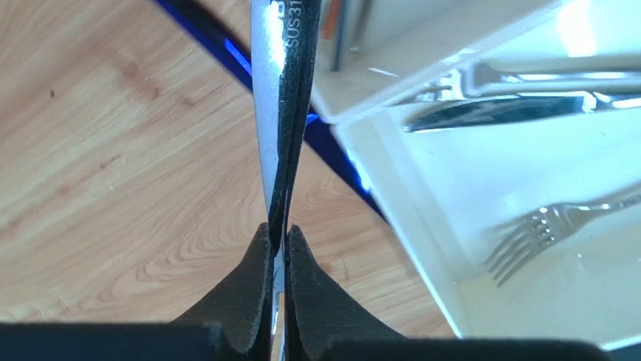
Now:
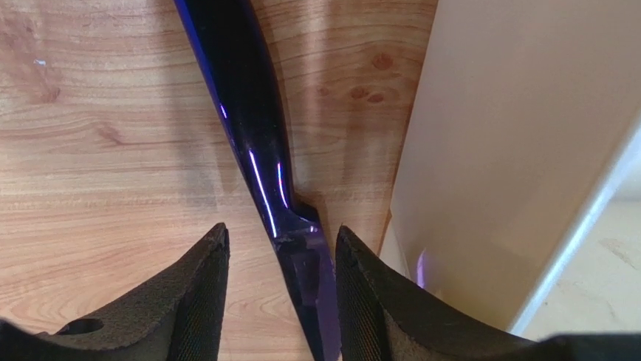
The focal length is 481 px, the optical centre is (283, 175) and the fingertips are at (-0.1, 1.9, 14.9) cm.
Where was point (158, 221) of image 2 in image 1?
[232, 145]
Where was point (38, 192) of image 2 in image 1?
[173, 151]
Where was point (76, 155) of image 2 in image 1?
[179, 121]
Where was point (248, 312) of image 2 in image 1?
[320, 198]
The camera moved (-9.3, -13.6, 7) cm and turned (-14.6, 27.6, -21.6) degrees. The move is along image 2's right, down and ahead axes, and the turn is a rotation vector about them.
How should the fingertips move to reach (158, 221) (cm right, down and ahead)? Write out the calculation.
Match in image 1: (232, 145)
Lens distortion: small
Without the rotation = (232, 145) rotated by (14.6, -27.6, 21.6) degrees = (3, -74)
Shift in y = -74 - 221 = -295 px
Pixels from centre = -74 - 175 = -249 px
Depth = (focal length * move down - pixels from centre * move ahead) / shift = (481 * (-13.6) - (-249) * 7) / (-295) = (-6541.6 - (-1743)) / (-295) = -4798.6 / (-295) = 16.3 cm
Right of the camera = (x - centre x) * depth / focal length = (158 - 283) * 16.3 / 481 = -4.2 cm
Down from the camera = (y - centre y) * depth / focal length = (221 - 175) * 16.3 / 481 = 1.6 cm
Offset = (right, down, depth) - fingertips = (-4.2, 1.6, 16.3) - (-0.1, 1.9, 14.9) = (-4.1, -0.3, 1.4) cm
If I closed now, would that point be between the fingertips? maybe
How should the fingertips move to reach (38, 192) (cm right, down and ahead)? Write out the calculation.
Match in image 1: (173, 151)
Lens distortion: small
Without the rotation = (173, 151) rotated by (14.6, -27.6, 21.6) degrees = (-88, -109)
Shift in y = -109 - 192 = -301 px
Pixels from centre = -109 - 175 = -284 px
Depth = (focal length * move down - pixels from centre * move ahead) / shift = (481 * (-13.6) - (-284) * 7) / (-301) = (-6541.6 - (-1988)) / (-301) = -4553.6 / (-301) = 15.1 cm
Right of the camera = (x - centre x) * depth / focal length = (38 - 283) * 15.1 / 481 = -7.7 cm
Down from the camera = (y - centre y) * depth / focal length = (192 - 175) * 15.1 / 481 = 0.5 cm
Offset = (right, down, depth) - fingertips = (-7.7, 0.5, 15.1) - (-0.1, 1.9, 14.9) = (-7.6, -1.4, 0.2) cm
If I closed now, would that point be between the fingertips? no
